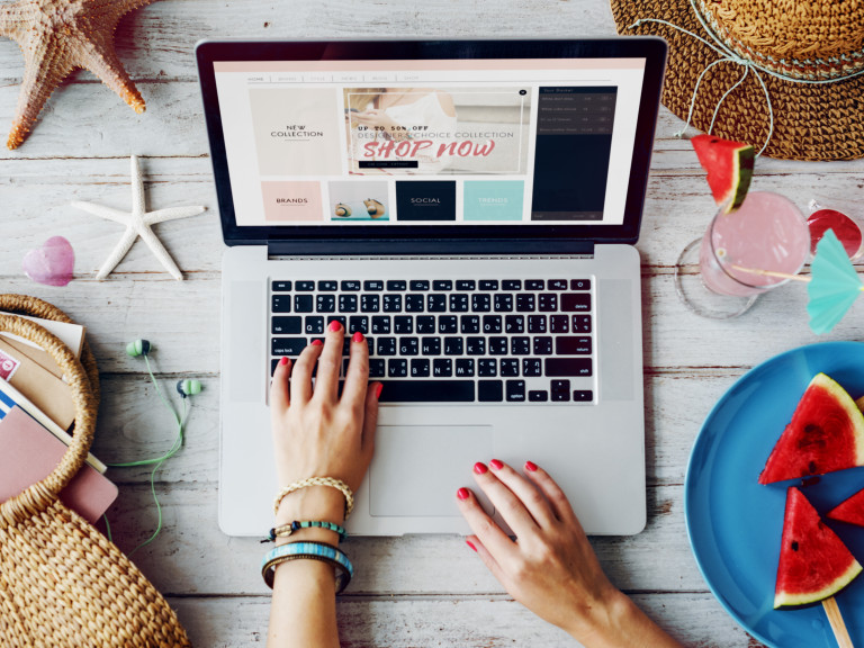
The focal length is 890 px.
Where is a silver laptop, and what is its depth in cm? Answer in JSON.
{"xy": [439, 260], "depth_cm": 76.0}
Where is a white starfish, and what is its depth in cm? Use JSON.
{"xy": [138, 226], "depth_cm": 78.6}
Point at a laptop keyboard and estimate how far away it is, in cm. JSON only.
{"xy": [451, 335], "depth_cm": 75.0}
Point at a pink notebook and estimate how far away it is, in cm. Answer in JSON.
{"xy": [23, 469], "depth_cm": 72.4}
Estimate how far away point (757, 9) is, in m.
0.682
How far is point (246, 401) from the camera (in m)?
0.747
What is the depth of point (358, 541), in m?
0.758
